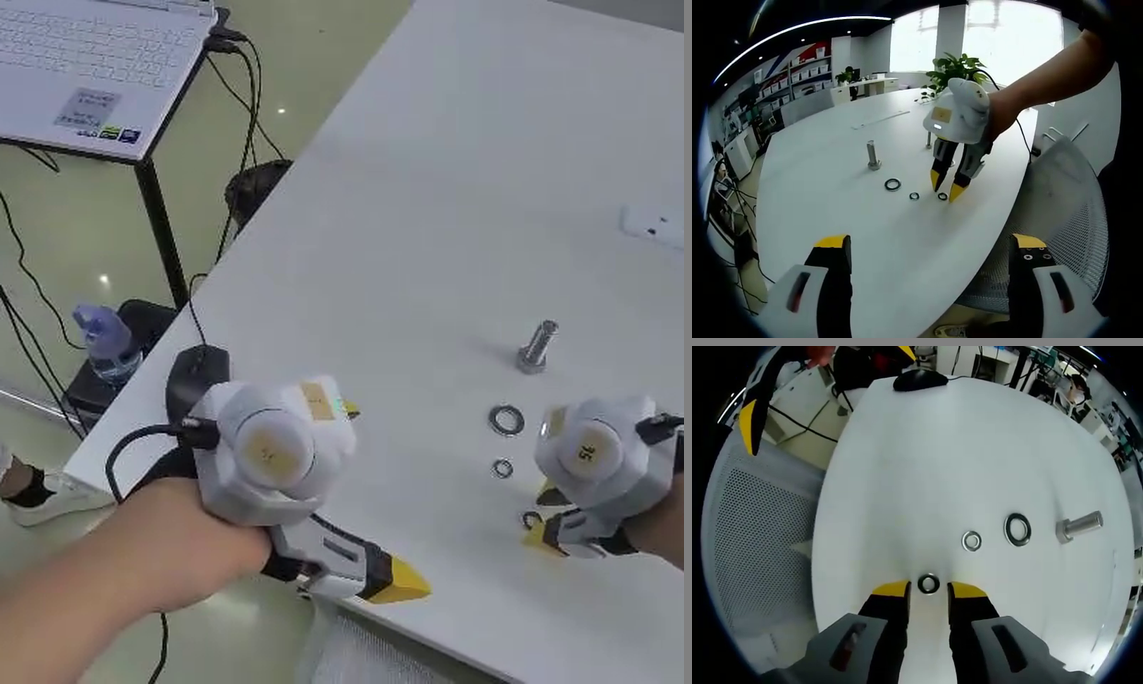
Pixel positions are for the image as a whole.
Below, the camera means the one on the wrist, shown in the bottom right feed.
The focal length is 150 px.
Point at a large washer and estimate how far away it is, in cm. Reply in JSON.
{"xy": [1017, 529], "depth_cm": 13.1}
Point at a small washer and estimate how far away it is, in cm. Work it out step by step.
Position in the image: (972, 541)
Edge pixels: (972, 530), (972, 551)
Apparent size = 551 - 530 = 21 px
Actual size ≈ 1.9 cm
Depth = focal length · actual size / apparent size = 150 · 1.9 / 21 = 13.6 cm
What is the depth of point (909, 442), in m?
0.162
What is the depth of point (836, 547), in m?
0.131
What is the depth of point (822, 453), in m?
0.915
